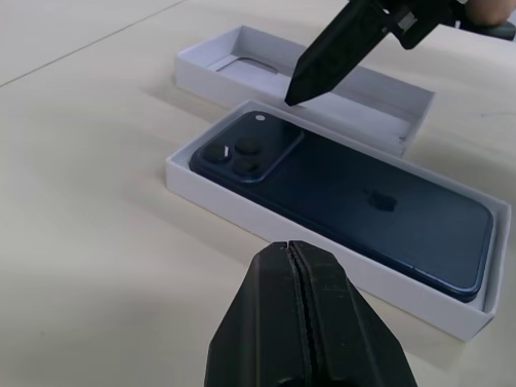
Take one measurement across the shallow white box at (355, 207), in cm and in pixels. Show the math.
Real size ~ 16.8 cm
Opposite edges: (204, 132), (501, 280)
Apparent size = sqrt((501 - 204)**2 + (280 - 132)**2) = 332 px
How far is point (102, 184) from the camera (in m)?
0.21
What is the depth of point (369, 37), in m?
0.23
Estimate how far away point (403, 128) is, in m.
0.30
